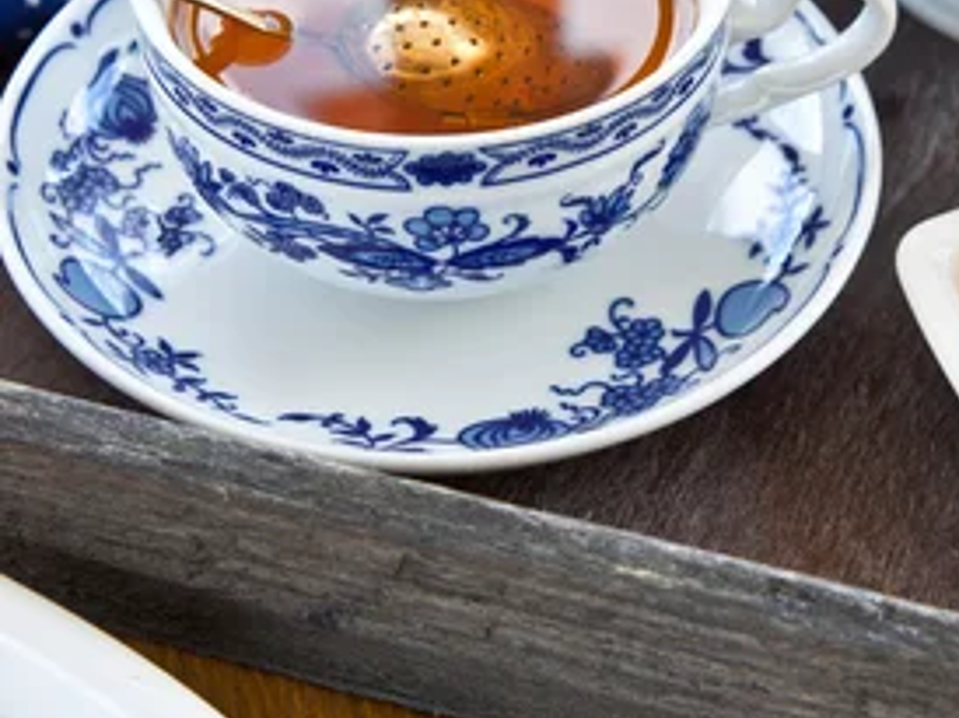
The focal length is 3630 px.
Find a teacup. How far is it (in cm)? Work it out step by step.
Pixel: (509, 169)
Opposite edges: (152, 78), (894, 22)
Size in pixels = sqrt((894 - 152)**2 + (78 - 22)**2) = 744 px
Real size ~ 12.2 cm
Distance = focal length * real size / size in pixels = 3630 * 12.2 / 744 = 59.5 cm
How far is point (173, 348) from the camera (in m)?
0.605
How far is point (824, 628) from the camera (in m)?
0.558
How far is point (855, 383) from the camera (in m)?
0.623
